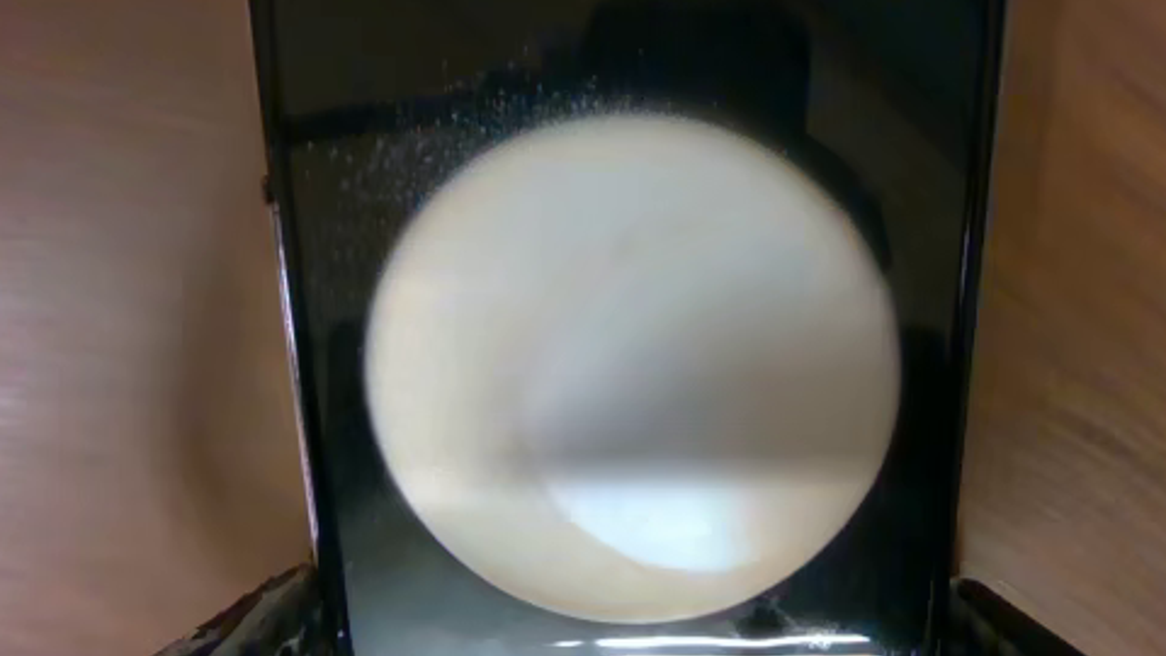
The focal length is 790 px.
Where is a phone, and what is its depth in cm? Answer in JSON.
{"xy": [785, 25], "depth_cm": 7.2}
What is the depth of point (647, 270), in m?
0.077
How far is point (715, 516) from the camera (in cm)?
8.4
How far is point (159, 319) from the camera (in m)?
0.092
